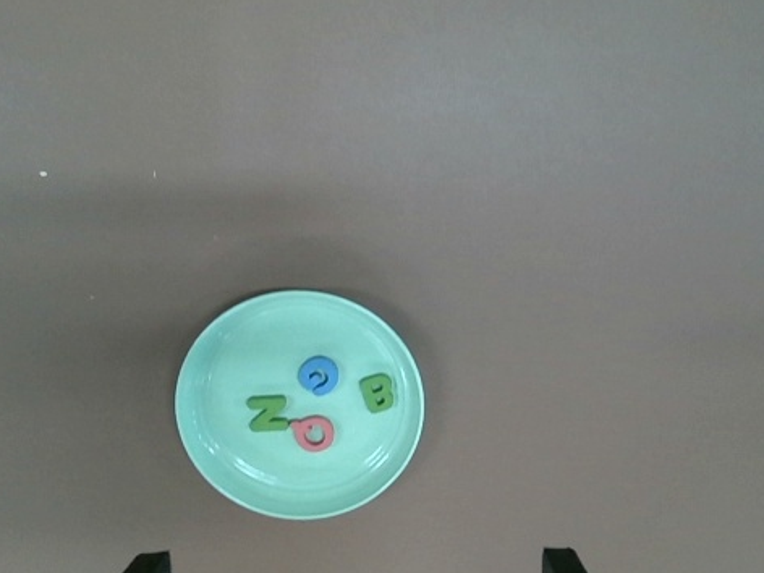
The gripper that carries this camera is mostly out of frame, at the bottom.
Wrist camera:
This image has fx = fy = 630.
[request] How far in front of the end effector tip, along its axis, is the green letter seen at x=267, y=403? A rough figure will do.
[reply] 35 centimetres
[request] how far in front of the tool tip is the pale green plate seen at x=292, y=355, along the approach
A rough figure will do.
[reply] 35 centimetres
[request] how far left right up down to get on the pale green plate
A rough figure will do.
[reply] Left by 7 centimetres / up by 0 centimetres
[request] Relative to where the hand is now, is the green letter seen at x=267, y=403 left or right?
[reply] Left
